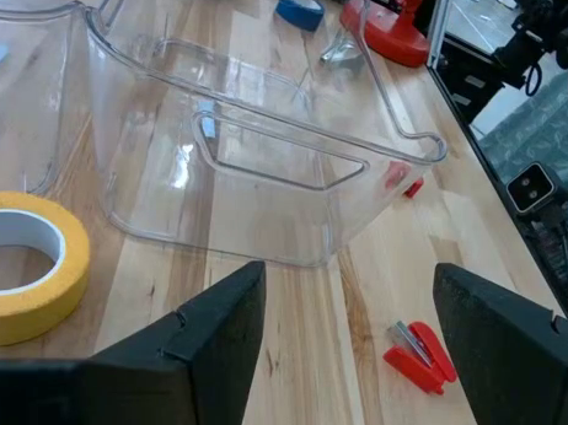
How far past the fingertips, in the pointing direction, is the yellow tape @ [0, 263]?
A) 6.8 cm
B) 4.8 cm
A
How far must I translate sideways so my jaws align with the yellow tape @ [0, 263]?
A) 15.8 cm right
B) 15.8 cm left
B
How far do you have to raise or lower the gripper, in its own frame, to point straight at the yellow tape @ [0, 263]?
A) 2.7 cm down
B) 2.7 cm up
A
